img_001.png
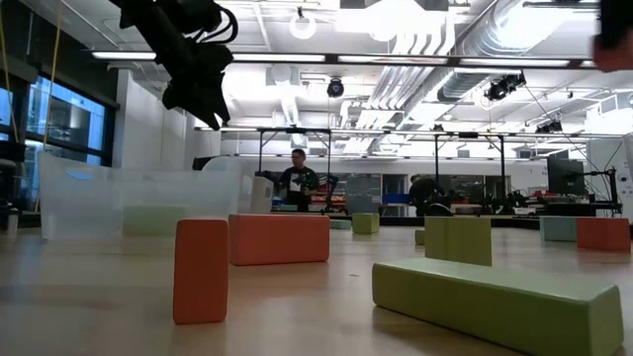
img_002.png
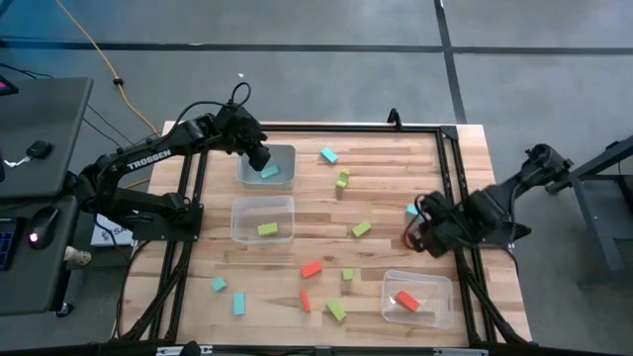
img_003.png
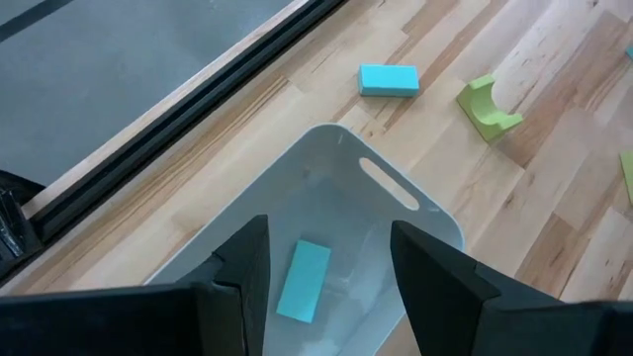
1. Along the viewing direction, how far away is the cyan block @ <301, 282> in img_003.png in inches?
Roughly 10.2 inches.
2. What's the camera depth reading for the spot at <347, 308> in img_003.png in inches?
I'd say 10.6 inches.
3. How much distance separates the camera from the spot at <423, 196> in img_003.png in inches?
Maybe 8.9 inches.
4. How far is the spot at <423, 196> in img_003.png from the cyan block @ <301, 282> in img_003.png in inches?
Best guess: 4.6 inches.
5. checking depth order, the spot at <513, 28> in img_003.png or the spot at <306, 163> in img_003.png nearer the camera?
Going with the spot at <306, 163> in img_003.png.
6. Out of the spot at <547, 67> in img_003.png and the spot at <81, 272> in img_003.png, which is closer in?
It looks like the spot at <81, 272> in img_003.png is nearer.
